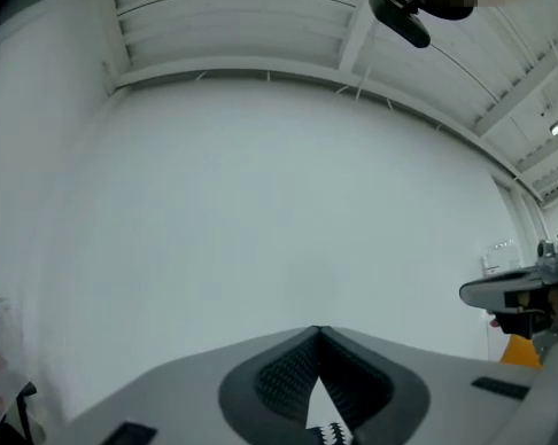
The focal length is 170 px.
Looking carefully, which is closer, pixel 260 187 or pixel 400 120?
pixel 260 187

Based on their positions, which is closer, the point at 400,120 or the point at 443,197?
the point at 443,197

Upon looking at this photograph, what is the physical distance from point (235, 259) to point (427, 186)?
1.184 m

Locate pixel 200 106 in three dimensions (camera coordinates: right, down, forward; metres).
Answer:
(-0.515, -0.735, 0.999)

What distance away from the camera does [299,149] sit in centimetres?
87.2

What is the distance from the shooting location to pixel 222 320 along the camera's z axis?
1.729 feet

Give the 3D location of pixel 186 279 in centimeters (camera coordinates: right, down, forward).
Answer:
(-33.3, 19.2, 58.0)

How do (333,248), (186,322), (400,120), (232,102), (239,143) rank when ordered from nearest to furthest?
1. (186,322)
2. (333,248)
3. (239,143)
4. (232,102)
5. (400,120)

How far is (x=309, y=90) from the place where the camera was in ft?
3.883

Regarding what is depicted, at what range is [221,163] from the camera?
2.626 feet

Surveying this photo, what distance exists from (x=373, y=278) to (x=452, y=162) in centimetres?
145.3

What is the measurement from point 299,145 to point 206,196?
52.6 cm

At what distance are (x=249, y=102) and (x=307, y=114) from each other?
37.0 cm

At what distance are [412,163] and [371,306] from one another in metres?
0.997

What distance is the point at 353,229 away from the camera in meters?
0.698

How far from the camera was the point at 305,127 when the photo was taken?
957 mm

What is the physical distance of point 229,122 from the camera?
3.061ft

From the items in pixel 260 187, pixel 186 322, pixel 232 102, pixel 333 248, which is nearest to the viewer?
pixel 186 322

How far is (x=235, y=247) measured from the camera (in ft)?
2.099

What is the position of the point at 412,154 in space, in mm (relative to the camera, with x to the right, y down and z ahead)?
(922, -525, 985)

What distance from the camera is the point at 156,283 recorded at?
56.4 cm

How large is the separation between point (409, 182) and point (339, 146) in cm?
47.7
